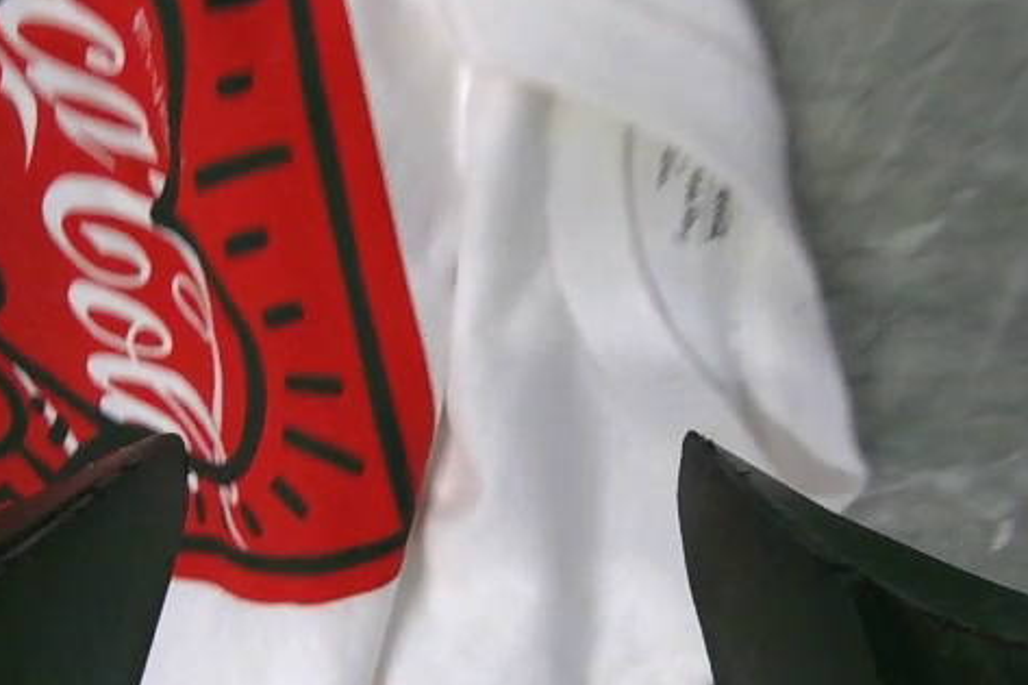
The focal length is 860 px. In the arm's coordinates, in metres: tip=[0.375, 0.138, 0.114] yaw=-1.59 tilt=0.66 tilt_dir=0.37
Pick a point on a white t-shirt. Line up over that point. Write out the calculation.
White t-shirt: pixel (346, 159)
Where the gripper would land: (544, 325)
Offset right in the image: about -0.055 m
Offset up in the image: about 0.045 m
Image right, in the arm's axes = (cos(yaw), sin(yaw)) = (cos(-1.59), sin(-1.59)) = (-0.019, -1.000)
Image up, in the arm's axes = (-sin(yaw), cos(yaw)) = (1.000, -0.019)
Move = offset right * image right + offset up * image up = -0.055 * (-0.019, -1.000) + 0.045 * (1.000, -0.019) = (0.046, 0.054) m
Goal = tip + move = (0.375, 0.138) + (0.046, 0.054) = (0.421, 0.192) m
Length of the move = sqrt(0.046^2 + 0.054^2) = 0.071 m
Lined up to begin with (within 0.02 m)? 0.071 >= 0.02, so no
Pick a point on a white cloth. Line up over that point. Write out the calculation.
White cloth: pixel (579, 125)
Where the gripper would land: (544, 325)
Offset right in the image: about 0.007 m
Offset up in the image: about 0.055 m
Image right, in the arm's axes = (cos(yaw), sin(yaw)) = (cos(-1.59), sin(-1.59)) = (-0.019, -1.000)
Image up, in the arm's axes = (-sin(yaw), cos(yaw)) = (1.000, -0.019)
Move = offset right * image right + offset up * image up = 0.007 * (-0.019, -1.000) + 0.055 * (1.000, -0.019) = (0.055, -0.008) m
Goal = tip + move = (0.375, 0.138) + (0.055, -0.008) = (0.430, 0.130) m
Length of the move = sqrt(0.055^2 + (-0.008)^2) = 0.056 m
Lined up to begin with (within 0.02 m)? 0.056 >= 0.02, so no
